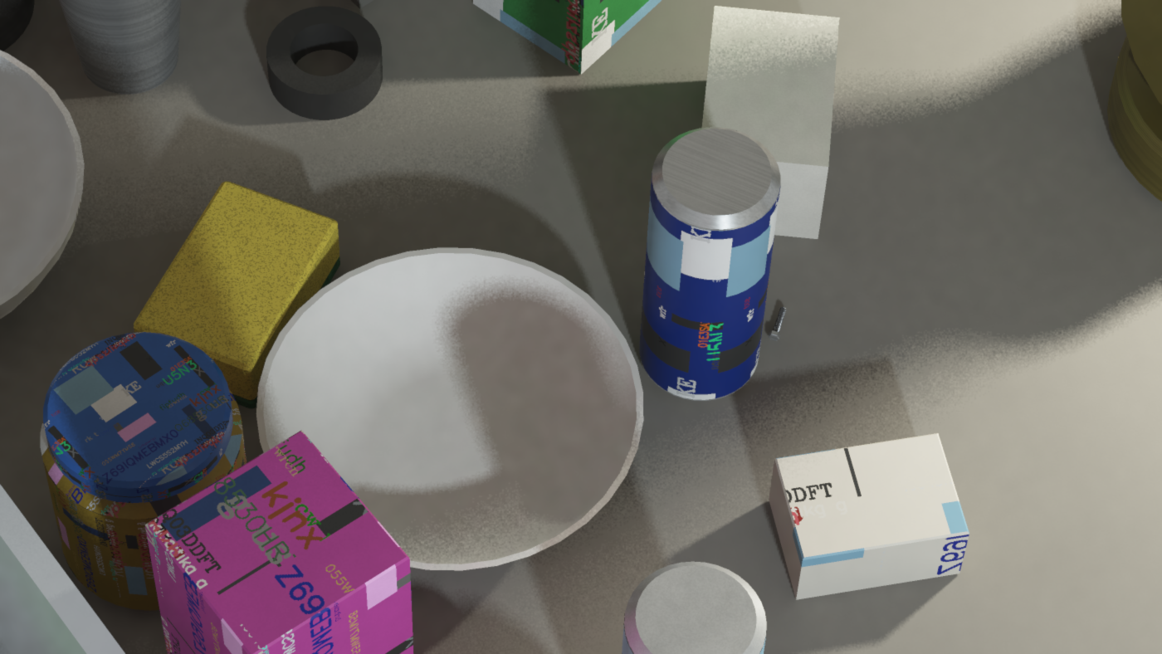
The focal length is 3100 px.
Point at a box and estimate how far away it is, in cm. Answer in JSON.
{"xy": [867, 516], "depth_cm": 129.3}
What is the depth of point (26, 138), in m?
1.412
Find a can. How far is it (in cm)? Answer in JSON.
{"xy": [708, 261], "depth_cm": 127.6}
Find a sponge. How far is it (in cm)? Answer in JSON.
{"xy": [242, 281], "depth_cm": 135.6}
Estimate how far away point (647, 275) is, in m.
1.317
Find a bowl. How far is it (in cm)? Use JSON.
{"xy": [460, 401], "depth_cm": 135.7}
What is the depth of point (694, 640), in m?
1.144
